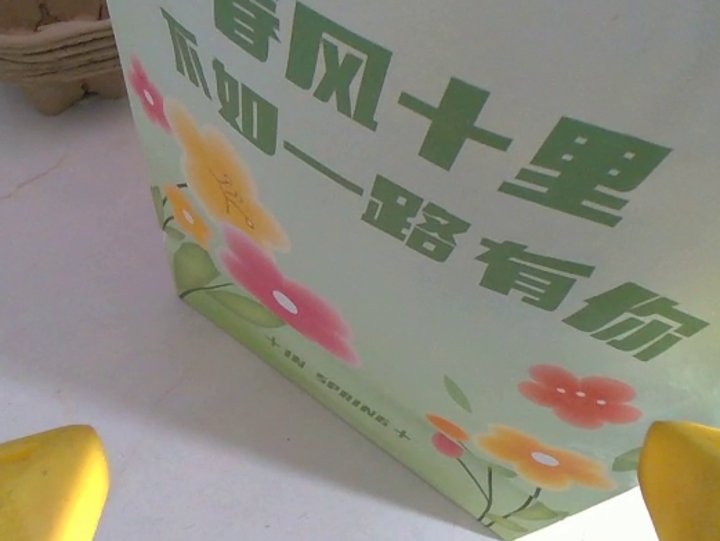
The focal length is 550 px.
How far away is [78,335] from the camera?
0.904ft

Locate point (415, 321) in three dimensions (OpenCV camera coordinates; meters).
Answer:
(0.015, 0.014, 0.152)

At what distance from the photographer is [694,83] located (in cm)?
7.2

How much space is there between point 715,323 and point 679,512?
1.34 inches

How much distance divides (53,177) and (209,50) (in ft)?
0.843

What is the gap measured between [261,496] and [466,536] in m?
0.095

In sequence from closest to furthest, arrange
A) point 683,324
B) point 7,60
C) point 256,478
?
point 683,324 < point 256,478 < point 7,60

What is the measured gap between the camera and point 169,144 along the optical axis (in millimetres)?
170

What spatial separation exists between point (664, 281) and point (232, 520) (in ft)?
0.692

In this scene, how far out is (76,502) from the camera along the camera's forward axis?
8.8 cm

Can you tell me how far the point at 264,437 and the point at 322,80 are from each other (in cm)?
19.9

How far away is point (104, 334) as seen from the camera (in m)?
0.278

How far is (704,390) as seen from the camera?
0.111 m

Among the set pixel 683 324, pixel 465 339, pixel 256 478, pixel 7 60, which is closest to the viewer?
pixel 683 324

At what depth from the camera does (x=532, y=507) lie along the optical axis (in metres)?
0.206

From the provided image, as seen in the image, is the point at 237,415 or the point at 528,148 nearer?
the point at 528,148

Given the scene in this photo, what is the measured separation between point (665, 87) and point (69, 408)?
0.270 m

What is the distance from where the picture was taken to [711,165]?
0.258 feet

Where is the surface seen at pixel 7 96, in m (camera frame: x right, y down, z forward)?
(-0.237, -0.117, 0.359)

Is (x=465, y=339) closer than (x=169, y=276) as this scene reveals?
Yes

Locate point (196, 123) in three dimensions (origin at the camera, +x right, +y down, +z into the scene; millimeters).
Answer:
(-45, -41, 149)

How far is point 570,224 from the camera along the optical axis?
0.320 ft

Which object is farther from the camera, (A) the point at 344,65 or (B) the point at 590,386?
(B) the point at 590,386
